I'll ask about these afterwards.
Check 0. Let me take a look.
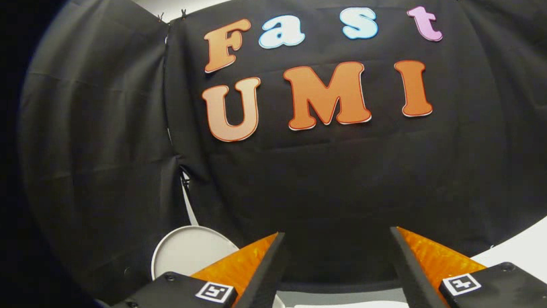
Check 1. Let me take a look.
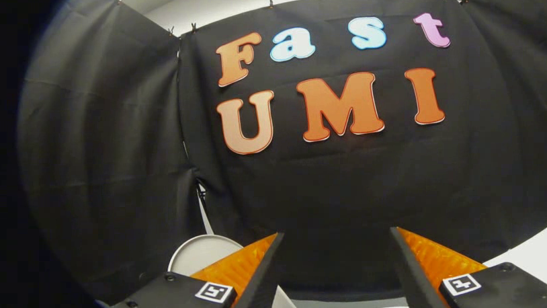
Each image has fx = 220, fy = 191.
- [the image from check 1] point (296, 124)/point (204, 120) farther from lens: point (204, 120)
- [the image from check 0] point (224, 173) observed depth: 48.1 inches
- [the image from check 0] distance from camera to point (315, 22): 39.5 inches
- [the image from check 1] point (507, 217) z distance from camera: 24.4 inches
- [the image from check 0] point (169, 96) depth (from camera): 48.7 inches
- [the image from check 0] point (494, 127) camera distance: 27.1 inches
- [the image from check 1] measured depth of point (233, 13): 53.4 inches
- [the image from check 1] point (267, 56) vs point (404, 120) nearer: point (404, 120)
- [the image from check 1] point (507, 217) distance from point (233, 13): 94.2 inches
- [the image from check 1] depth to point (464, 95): 30.2 inches
